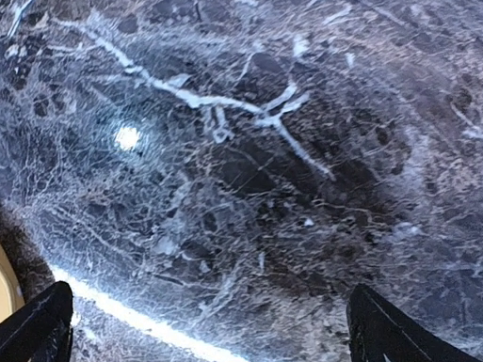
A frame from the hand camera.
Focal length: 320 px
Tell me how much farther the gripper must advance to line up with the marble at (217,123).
Still 4in.

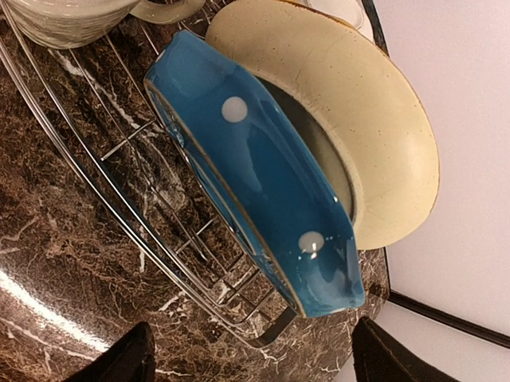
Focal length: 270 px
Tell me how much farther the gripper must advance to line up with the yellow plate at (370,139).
Still 2in.

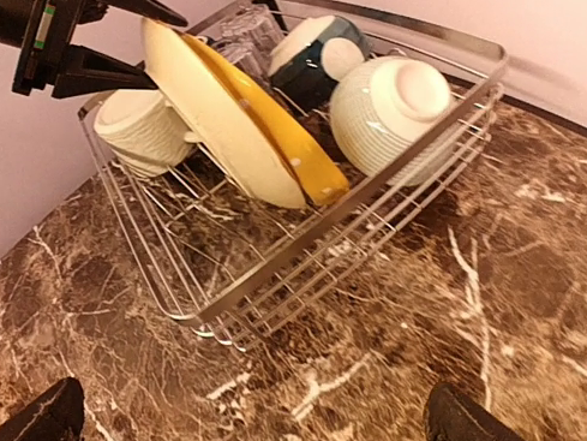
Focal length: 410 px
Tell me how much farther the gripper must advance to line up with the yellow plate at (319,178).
Still 7in.

